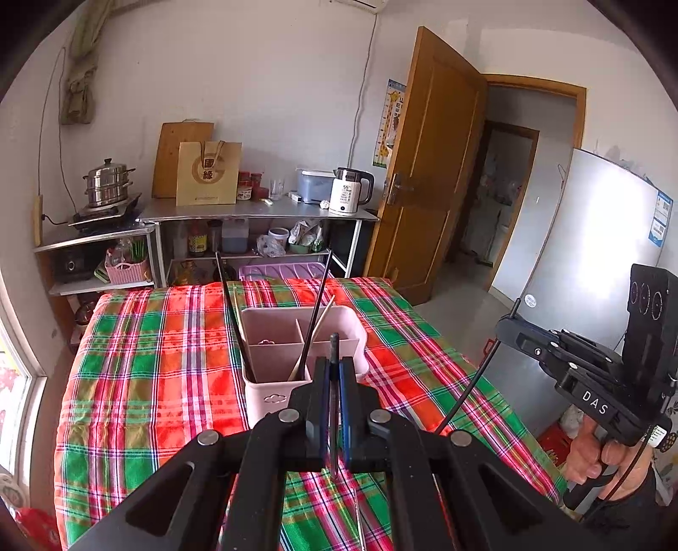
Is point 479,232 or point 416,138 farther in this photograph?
point 479,232

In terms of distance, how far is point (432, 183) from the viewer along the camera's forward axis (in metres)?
1.439

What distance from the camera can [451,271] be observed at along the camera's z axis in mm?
2951

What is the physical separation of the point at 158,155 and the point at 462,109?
1846 mm

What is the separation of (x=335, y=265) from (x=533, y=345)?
1513 mm

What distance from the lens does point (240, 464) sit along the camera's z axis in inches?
2.51

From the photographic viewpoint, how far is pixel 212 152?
0.979m

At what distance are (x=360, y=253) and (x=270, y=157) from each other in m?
0.793

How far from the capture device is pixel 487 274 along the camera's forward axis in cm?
320.3

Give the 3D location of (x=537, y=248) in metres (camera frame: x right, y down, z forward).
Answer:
(2.083, -0.499, 2.059)

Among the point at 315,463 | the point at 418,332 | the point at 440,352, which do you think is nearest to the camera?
the point at 315,463

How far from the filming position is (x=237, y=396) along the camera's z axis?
1.131 feet

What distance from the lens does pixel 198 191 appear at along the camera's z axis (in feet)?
3.450

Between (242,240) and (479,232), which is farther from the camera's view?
(479,232)

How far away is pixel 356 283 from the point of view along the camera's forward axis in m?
0.706

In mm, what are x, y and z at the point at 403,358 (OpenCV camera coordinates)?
(130, 121, 484)

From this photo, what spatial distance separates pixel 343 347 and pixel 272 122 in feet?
4.781
